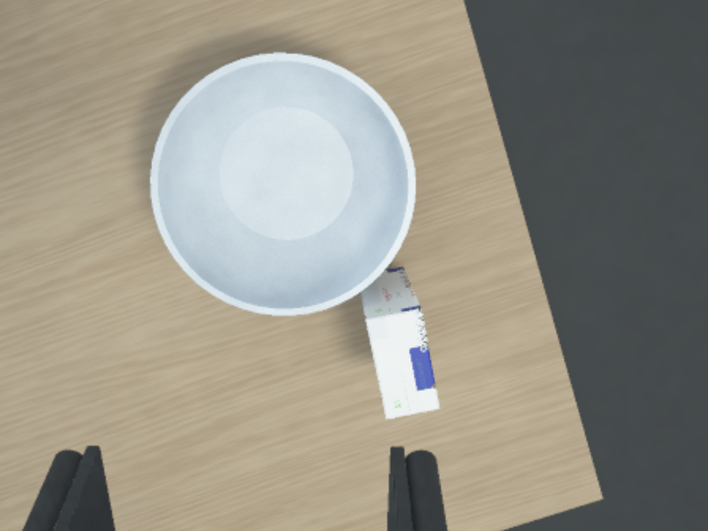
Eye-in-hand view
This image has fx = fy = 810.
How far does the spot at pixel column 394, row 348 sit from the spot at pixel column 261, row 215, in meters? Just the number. 0.098
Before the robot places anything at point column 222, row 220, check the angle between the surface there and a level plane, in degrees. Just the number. 42
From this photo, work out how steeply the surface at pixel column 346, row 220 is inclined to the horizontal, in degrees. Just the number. 40
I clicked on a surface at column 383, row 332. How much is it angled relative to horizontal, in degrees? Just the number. 0
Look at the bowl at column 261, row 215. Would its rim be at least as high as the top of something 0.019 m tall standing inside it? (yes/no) yes
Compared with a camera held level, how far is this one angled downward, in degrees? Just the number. 75
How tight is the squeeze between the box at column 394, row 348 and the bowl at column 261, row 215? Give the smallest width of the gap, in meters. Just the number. 0.005
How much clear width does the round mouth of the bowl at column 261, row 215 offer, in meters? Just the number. 0.106
